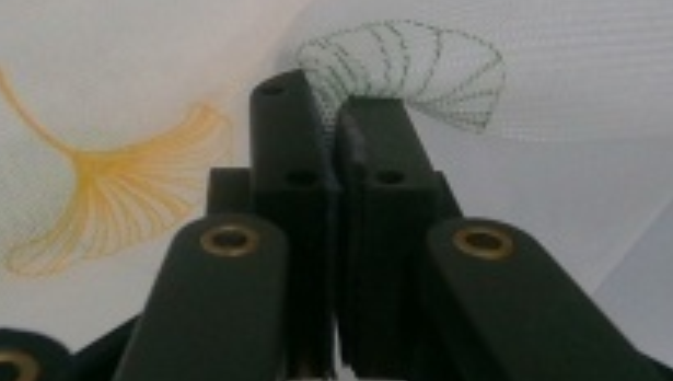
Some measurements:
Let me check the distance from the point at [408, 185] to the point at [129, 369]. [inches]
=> 1.5
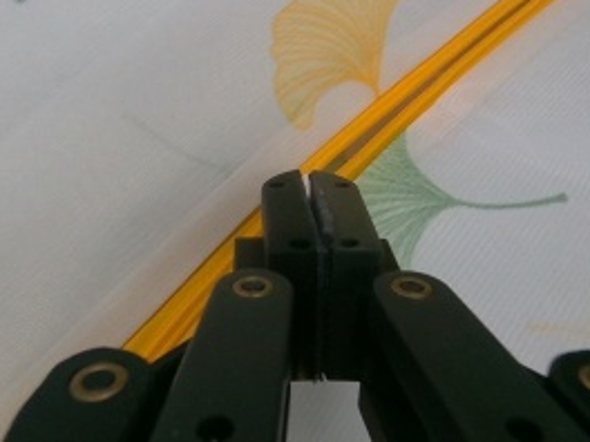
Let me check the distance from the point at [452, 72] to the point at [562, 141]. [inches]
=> 1.5
